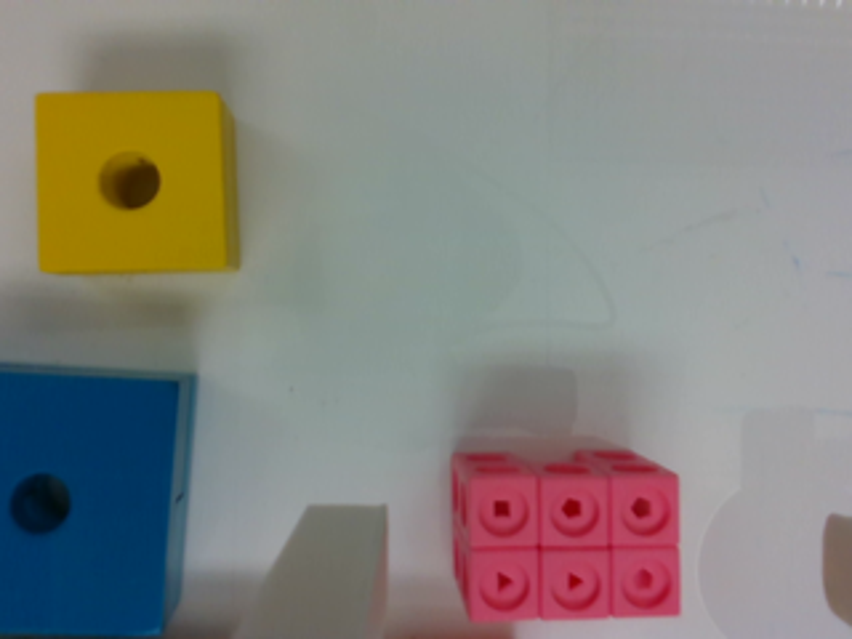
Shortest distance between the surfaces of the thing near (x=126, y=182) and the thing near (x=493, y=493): 0.087 meters
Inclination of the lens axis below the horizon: 85 degrees
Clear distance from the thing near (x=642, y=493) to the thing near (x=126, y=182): 0.118 meters
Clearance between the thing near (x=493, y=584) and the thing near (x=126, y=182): 0.101 meters
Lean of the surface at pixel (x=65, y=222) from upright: 88 degrees
